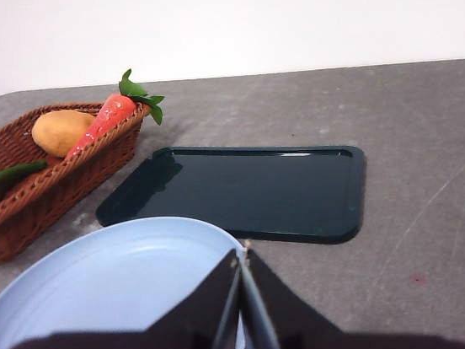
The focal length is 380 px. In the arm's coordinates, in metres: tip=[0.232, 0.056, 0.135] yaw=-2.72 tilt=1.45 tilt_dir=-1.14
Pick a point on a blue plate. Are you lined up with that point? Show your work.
Blue plate: pixel (109, 288)
Spot straight below the gripper: below the picture
Error right in the picture ≈ -0.119 m
Error up in the picture ≈ 0.131 m
Picture right, in the arm's axes = (cos(yaw), sin(yaw)) = (cos(-2.72), sin(-2.72)) = (-0.912, -0.409)
Picture up, in the arm's axes = (-sin(yaw), cos(yaw)) = (0.409, -0.912)
Move = error right * picture right + error up * picture up = -0.119 * (-0.912, -0.409) + 0.131 * (0.409, -0.912) = (0.162, -0.071) m
Target = tip + move = (0.232, 0.056) + (0.162, -0.071) = (0.394, -0.015) m
Distance to move = sqrt(0.162^2 + (-0.071)^2) = 0.177 m
Lined up (within 0.02 m)? 0.177 >= 0.02, so no
